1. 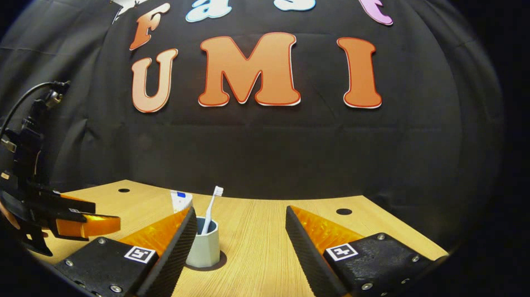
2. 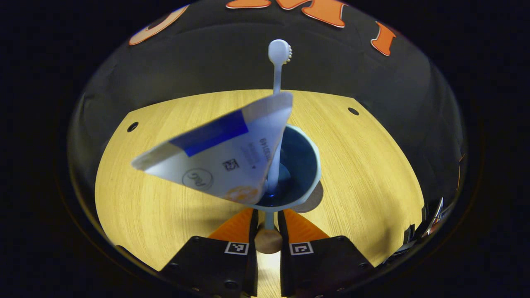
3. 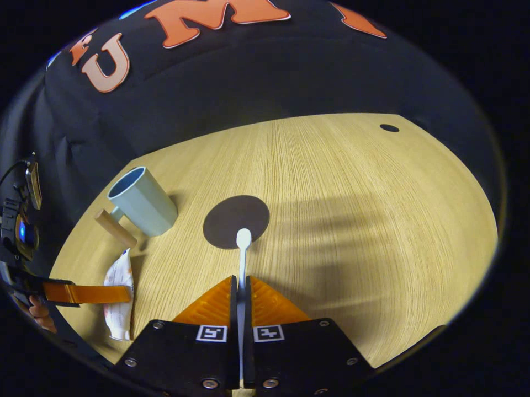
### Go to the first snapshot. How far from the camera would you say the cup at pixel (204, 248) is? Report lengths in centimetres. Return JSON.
{"result_cm": 23.5}

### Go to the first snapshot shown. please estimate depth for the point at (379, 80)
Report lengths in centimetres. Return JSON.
{"result_cm": 48.0}

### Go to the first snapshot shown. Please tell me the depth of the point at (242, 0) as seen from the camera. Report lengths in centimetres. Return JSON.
{"result_cm": 49.8}

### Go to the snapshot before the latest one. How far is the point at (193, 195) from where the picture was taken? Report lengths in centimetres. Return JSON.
{"result_cm": 20.5}

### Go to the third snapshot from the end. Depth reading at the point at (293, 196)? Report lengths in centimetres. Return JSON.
{"result_cm": 61.9}

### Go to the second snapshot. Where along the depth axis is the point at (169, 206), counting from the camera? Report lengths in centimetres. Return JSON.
{"result_cm": 18.4}

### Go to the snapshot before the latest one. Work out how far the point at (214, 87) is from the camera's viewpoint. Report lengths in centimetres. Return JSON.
{"result_cm": 38.7}

